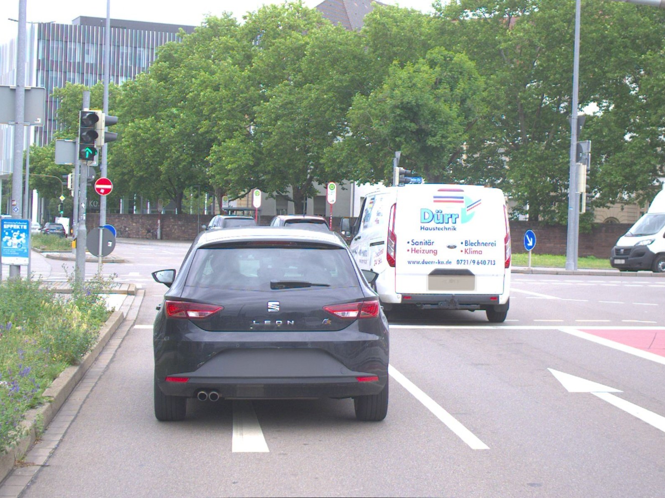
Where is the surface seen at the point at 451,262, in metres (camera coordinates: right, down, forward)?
(1.61, 0.18, 19.34)

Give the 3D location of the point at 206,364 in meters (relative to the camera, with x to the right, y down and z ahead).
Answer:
(-0.83, 0.76, 9.43)

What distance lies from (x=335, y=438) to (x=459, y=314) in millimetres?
9276

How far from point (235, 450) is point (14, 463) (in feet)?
6.16

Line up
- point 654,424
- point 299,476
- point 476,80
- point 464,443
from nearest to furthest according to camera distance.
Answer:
1. point 299,476
2. point 464,443
3. point 654,424
4. point 476,80

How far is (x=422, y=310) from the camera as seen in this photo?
20.2 meters

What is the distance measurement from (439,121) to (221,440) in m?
63.6

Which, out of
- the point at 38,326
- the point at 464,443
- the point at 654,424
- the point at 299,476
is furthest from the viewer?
the point at 38,326

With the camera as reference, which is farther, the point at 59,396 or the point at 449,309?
the point at 449,309

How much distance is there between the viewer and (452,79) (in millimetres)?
75189

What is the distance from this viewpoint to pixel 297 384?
9.43 metres

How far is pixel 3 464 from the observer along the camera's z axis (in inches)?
322

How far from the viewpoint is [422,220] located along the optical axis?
1940cm

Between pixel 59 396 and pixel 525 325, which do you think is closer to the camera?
pixel 59 396

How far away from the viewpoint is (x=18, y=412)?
8.36 m

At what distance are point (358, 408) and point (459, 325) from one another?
11.5m

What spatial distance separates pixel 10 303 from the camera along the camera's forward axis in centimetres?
1591

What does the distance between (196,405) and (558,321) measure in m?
13.2

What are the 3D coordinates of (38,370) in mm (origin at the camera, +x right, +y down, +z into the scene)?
(-2521, 1033, 12170)

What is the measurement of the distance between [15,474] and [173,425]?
1734 millimetres

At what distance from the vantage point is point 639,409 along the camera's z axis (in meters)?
11.9

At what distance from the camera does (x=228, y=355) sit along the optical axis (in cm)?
945

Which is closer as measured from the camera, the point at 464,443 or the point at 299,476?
the point at 299,476
